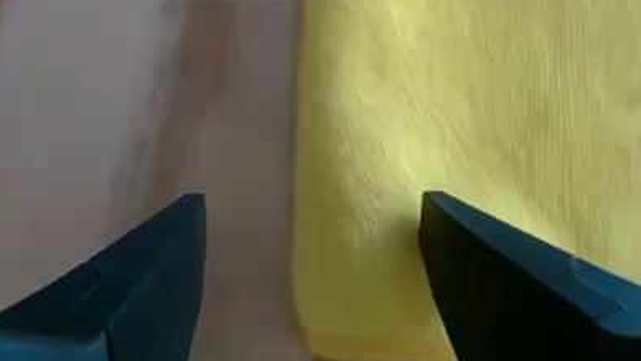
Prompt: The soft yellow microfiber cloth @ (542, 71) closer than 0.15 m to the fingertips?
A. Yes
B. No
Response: A

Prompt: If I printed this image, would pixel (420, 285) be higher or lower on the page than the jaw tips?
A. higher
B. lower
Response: B

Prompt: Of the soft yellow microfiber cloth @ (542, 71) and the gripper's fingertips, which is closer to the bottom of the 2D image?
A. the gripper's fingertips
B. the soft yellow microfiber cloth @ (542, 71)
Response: A

